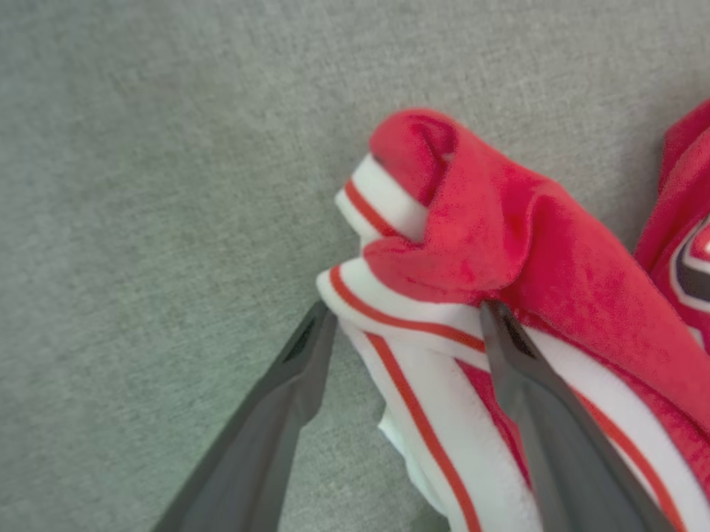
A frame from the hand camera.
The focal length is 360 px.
**What's the distance to the surface at [301, 471] from the camera position? Report lengths in centimeters.**
about 11.0 cm

**Can you tell how far the surface at [452, 94] is from the camera? Report lengths in centimeters.**
about 10.2 cm

**What depth does the camera see the surface at [376, 122] at? Report lengths in centimeters.**
about 10.1 cm

**camera to the surface at [260, 139] distance pls
Report lengths in centimeters.**
about 9.8 cm

**What depth would a depth sensor at the camera report for the surface at [222, 232]? Report lengths in centimeters.**
about 9.9 cm

